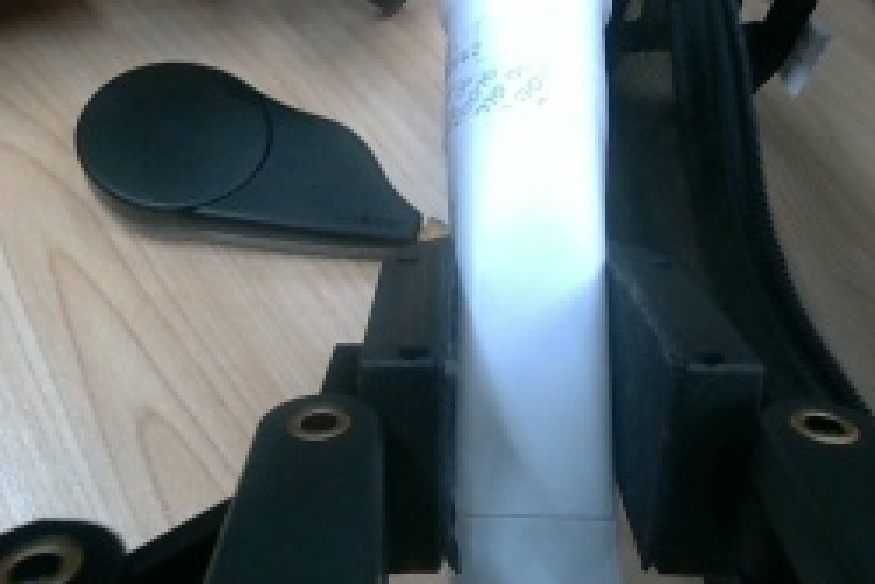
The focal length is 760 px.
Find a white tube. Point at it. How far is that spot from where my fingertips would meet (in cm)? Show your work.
Where the fingertips would meet: at (509, 330), depth ≈ 11.2 cm
White tube: at (526, 1), depth ≈ 10.9 cm
Forward = object depth - fingertip depth = 10.9 - 11.2 = -0.3 cm
Right of the fingertips ≈ 0.2 cm
Down from the fingertips ≈ -4.8 cm
Straight-line distance = √(forward² + right² + down²) = √((-0.3)² + 0.2² + (-4.8)²) = 4.8 cm
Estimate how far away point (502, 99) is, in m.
0.108
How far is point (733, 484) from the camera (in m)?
0.076
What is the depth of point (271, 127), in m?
0.199
